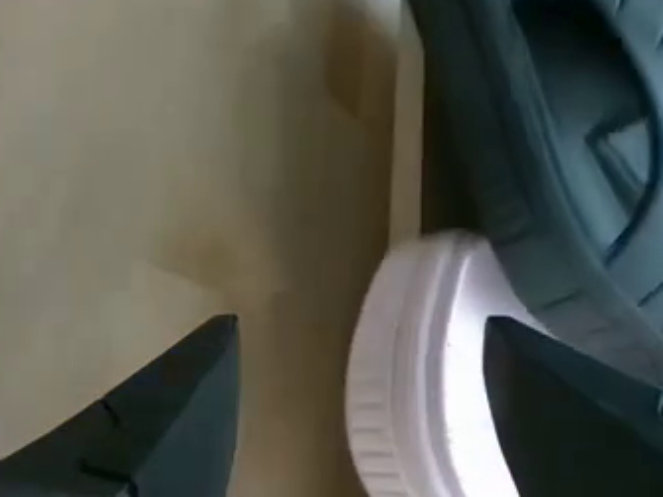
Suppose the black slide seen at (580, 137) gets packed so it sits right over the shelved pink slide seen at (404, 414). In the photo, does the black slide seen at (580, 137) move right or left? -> left
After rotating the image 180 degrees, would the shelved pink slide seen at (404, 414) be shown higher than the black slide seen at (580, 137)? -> yes
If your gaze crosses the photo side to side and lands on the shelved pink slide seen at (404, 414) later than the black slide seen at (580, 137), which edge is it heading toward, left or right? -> left
